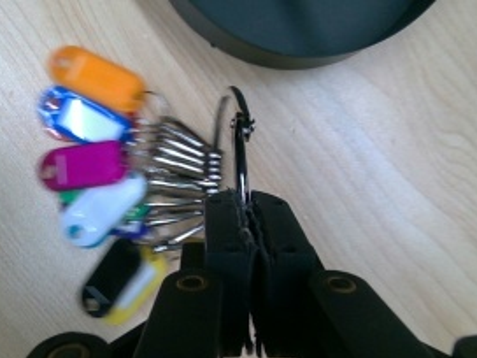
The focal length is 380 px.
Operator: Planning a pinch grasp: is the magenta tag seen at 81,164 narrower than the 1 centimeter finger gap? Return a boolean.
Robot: false
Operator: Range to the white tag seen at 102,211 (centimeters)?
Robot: 19
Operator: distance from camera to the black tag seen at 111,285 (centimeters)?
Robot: 20
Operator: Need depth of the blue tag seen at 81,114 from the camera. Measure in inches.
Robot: 7
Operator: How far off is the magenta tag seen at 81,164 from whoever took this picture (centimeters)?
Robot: 18
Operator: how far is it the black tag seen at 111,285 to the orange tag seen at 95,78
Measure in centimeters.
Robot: 11
